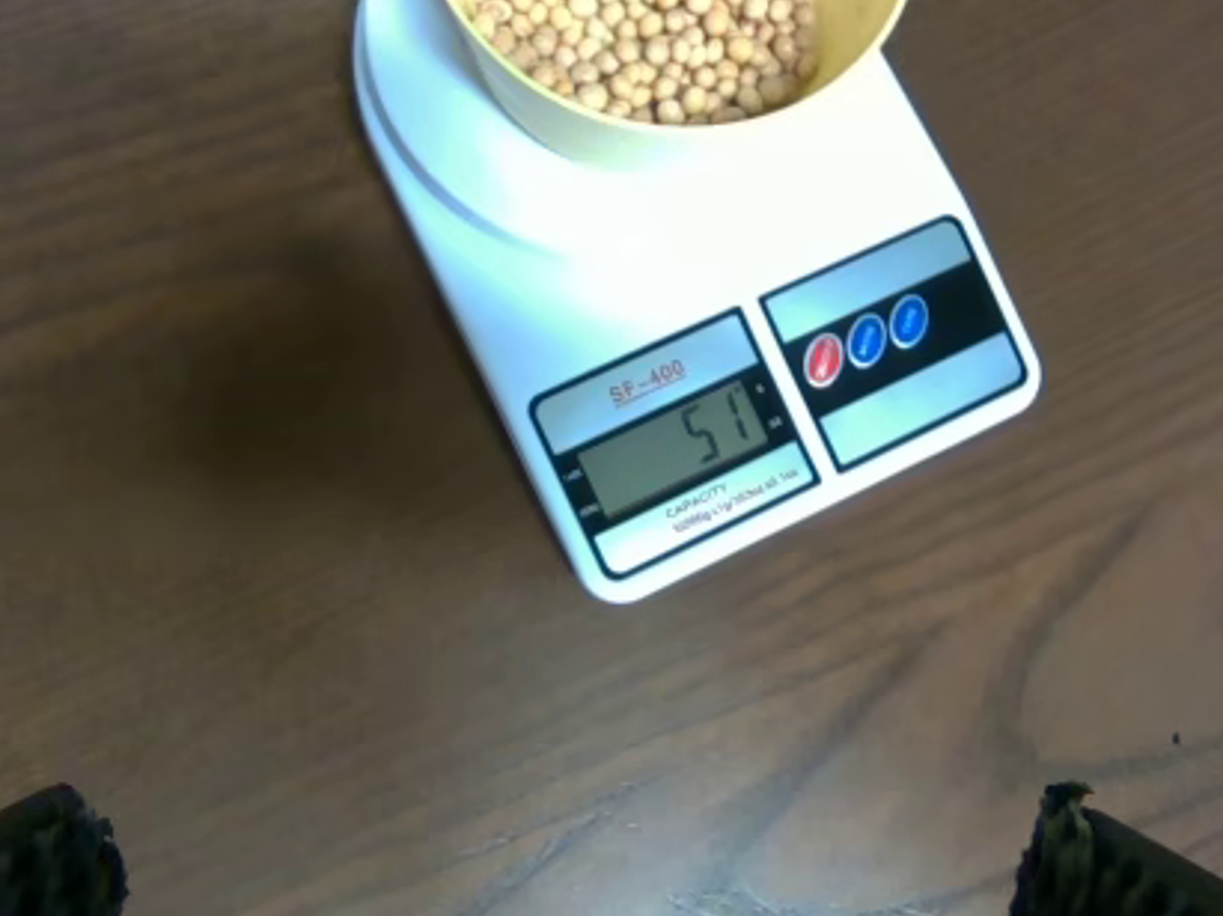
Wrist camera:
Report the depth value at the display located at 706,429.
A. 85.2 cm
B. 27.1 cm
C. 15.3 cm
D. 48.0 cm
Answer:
B
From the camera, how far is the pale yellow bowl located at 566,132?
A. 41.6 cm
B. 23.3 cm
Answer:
B
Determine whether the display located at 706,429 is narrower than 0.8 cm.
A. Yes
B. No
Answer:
B
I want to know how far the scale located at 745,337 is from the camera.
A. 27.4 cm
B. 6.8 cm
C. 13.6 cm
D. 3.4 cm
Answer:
A
